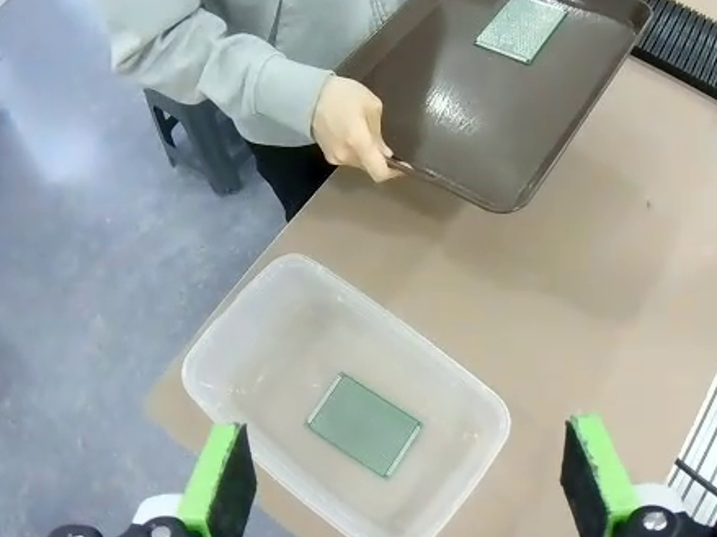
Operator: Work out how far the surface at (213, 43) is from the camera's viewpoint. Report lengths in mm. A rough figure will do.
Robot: 611
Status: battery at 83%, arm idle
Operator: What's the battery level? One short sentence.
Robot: The battery is at 83%.
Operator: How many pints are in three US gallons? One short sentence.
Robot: There are 24 US pints in three US gallons.
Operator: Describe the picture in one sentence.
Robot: A person holds a dark tray with a green board on it beside a table, where a translucent plastic bin holds another green board between two gripper jaws with green pads.
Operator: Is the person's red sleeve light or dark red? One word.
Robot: Grey
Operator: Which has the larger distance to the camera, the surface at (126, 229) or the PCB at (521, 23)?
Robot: surface at (126, 229)
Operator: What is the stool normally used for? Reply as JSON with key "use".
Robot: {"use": "sitting on"}
